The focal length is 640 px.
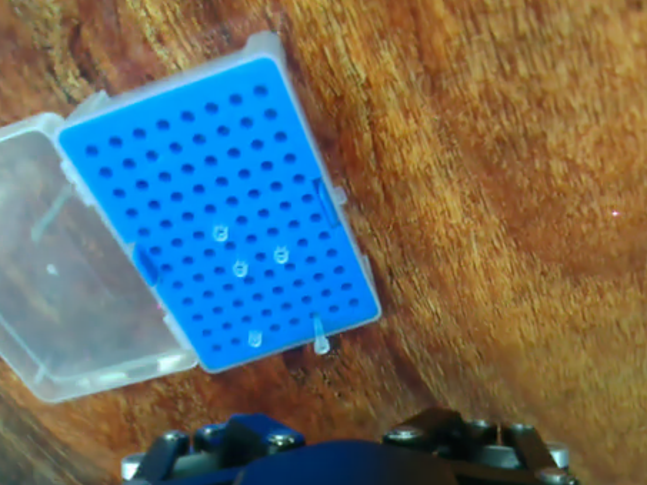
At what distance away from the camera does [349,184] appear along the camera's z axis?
27.6cm

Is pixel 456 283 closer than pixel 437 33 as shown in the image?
No

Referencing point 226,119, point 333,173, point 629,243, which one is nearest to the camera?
point 226,119

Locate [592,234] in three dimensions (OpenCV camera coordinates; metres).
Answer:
(0.124, -0.004, 0.293)

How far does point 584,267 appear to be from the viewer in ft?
0.99

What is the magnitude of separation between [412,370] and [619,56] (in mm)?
178

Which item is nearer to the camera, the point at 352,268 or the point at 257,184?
the point at 257,184

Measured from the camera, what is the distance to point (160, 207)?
0.790 ft

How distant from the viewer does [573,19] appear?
0.24 meters

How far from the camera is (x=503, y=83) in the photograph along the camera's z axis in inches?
9.99

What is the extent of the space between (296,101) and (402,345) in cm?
15.2

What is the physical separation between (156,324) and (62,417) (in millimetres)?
86

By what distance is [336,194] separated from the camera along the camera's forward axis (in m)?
0.24

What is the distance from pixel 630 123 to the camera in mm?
264

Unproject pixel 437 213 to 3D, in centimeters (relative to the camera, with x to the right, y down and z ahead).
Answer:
(5.1, -1.3, 28.5)

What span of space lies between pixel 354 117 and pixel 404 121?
21 mm

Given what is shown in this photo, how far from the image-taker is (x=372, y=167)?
0.892 feet

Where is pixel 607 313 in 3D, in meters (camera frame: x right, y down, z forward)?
(0.142, 0.035, 0.318)

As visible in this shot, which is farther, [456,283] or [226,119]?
[456,283]

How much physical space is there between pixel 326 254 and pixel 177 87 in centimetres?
8.4

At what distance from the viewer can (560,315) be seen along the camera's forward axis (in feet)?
1.04

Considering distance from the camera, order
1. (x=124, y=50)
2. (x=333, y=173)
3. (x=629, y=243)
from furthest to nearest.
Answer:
(x=629, y=243), (x=333, y=173), (x=124, y=50)

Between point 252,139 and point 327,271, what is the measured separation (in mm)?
63
